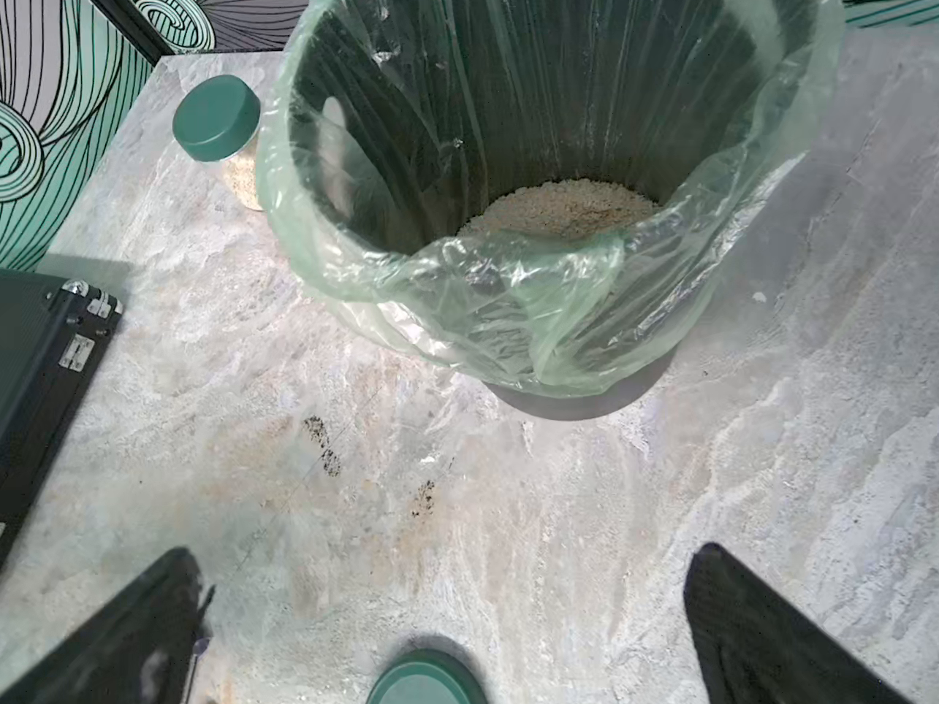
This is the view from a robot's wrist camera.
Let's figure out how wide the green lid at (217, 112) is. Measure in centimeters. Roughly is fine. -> 8 cm
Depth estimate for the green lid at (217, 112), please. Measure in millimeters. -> 456 mm
